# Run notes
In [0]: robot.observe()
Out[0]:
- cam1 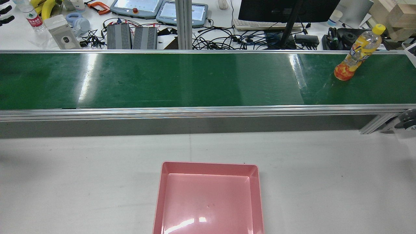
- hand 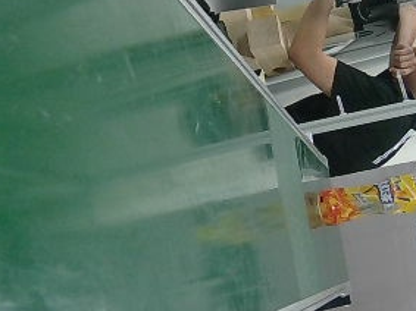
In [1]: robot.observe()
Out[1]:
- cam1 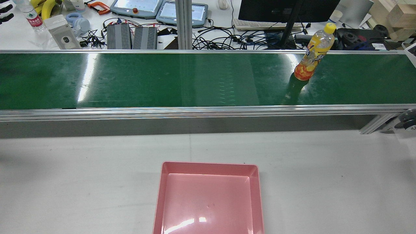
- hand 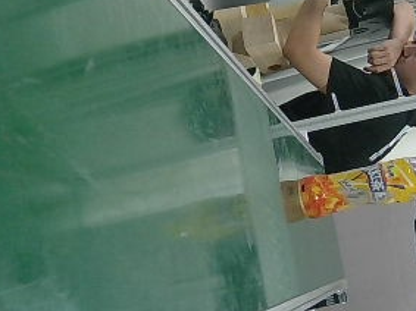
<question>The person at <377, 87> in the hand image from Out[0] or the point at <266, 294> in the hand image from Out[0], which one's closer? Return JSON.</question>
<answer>{"estimate": "point at <266, 294> in the hand image from Out[0]"}</answer>
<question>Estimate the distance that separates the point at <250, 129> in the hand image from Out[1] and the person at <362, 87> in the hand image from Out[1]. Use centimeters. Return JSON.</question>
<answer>{"estimate_cm": 117.0}</answer>
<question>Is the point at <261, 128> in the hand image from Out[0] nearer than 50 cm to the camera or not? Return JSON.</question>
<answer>{"estimate": false}</answer>
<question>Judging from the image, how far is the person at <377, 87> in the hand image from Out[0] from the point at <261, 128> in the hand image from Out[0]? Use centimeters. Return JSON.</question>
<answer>{"estimate_cm": 115.4}</answer>
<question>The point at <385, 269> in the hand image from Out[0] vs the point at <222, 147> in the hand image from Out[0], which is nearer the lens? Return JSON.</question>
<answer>{"estimate": "point at <222, 147> in the hand image from Out[0]"}</answer>
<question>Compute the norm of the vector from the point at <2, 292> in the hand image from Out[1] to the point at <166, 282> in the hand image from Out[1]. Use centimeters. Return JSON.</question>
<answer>{"estimate_cm": 17.3}</answer>
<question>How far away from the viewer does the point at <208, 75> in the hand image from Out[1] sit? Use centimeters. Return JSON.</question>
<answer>{"estimate_cm": 63.5}</answer>
